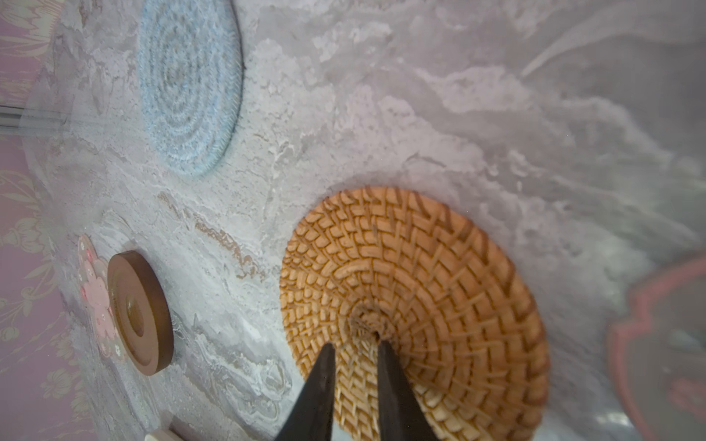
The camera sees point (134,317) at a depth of 9.5 inches.
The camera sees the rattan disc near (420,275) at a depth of 3.3 inches.
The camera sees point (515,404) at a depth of 2.9 inches.
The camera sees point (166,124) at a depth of 6.2 inches.
